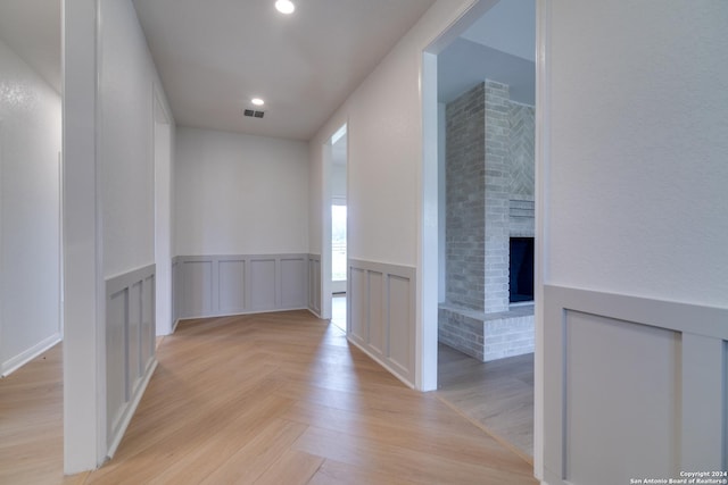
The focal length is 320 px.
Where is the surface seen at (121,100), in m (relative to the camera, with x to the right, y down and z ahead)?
(-1.41, -0.83, 1.83)

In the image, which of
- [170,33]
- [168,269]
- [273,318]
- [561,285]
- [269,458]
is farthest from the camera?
[273,318]

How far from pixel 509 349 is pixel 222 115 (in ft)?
13.7

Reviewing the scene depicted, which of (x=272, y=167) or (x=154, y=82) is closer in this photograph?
(x=154, y=82)

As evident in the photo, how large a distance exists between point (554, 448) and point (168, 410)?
7.09 ft

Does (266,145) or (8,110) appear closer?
(8,110)

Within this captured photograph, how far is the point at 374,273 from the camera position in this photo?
2.91 meters

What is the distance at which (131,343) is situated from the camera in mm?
1993

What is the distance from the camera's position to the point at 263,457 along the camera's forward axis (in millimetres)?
1575

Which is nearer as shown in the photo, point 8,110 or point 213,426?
point 213,426

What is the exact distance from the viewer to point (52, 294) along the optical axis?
3186 millimetres

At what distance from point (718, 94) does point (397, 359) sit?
7.42ft

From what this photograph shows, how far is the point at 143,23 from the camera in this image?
7.32ft

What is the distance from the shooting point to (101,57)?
1513 millimetres

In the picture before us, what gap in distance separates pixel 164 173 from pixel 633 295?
4.21 m

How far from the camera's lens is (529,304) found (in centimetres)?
350

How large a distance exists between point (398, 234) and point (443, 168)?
167 cm

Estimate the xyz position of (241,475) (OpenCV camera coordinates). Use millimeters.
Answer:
(-559, 1067, 1446)

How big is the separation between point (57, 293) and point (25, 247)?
69 centimetres

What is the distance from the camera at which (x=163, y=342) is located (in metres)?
3.37

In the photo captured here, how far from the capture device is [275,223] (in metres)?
4.89

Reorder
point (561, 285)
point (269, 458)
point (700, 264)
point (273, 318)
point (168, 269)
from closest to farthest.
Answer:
point (700, 264), point (561, 285), point (269, 458), point (168, 269), point (273, 318)

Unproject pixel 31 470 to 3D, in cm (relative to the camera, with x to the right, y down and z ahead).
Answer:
(-155, 107, 147)
